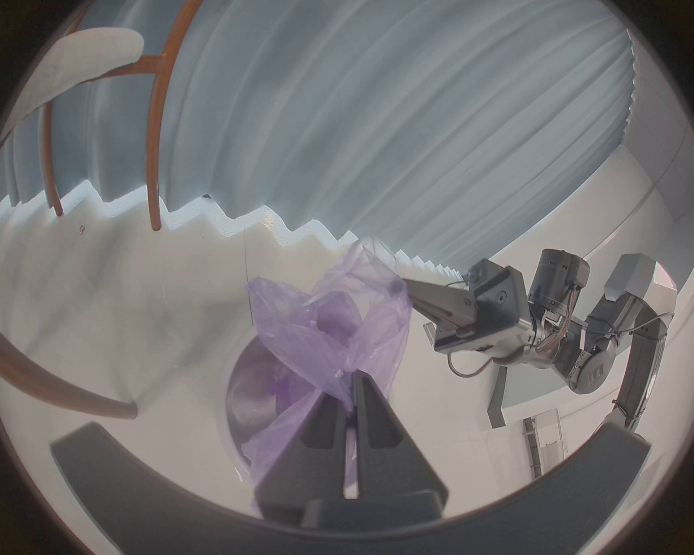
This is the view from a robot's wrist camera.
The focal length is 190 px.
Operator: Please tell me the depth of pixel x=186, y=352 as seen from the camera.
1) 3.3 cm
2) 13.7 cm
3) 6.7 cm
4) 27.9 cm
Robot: 4
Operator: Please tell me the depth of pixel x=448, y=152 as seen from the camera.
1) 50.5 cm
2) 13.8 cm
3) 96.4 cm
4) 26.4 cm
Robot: 1
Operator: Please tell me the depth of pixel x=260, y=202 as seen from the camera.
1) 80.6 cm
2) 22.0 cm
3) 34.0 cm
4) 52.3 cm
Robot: 4
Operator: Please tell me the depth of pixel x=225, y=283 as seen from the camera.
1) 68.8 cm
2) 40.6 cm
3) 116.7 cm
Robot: 2
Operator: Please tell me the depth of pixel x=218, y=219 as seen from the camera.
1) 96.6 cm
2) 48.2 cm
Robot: 2
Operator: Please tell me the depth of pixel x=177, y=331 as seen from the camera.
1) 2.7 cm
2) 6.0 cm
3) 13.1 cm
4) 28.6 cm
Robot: 4
